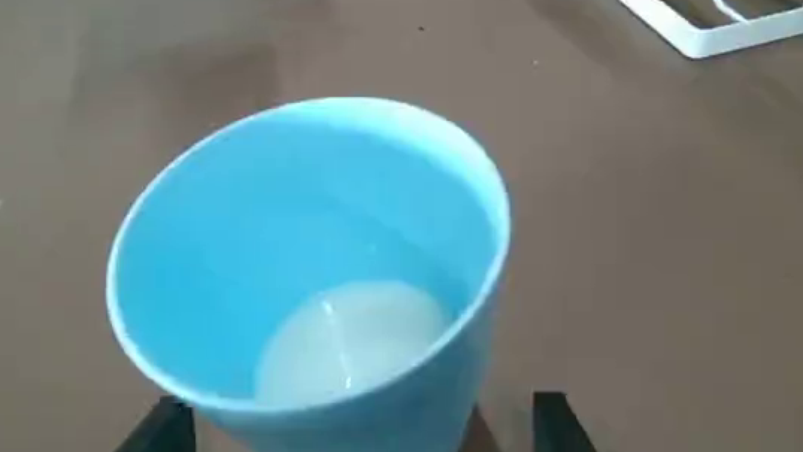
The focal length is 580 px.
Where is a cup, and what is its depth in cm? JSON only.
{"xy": [324, 267], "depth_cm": 16.4}
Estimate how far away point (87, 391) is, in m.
0.184
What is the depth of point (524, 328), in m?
0.183
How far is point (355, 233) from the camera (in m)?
0.159
